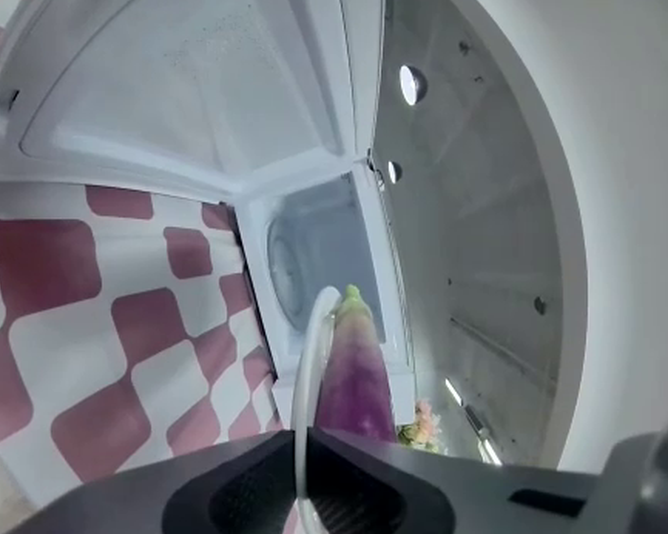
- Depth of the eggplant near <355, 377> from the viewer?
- 4.6 in
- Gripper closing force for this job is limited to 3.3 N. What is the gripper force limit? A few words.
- 3.3 N
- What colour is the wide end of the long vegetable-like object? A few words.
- Purple
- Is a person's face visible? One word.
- No
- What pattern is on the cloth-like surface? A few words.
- Checkered, with rounded squares
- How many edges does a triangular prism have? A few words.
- Nine edges
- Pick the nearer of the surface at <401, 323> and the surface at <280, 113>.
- The surface at <280, 113>
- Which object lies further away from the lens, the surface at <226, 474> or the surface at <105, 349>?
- The surface at <105, 349>
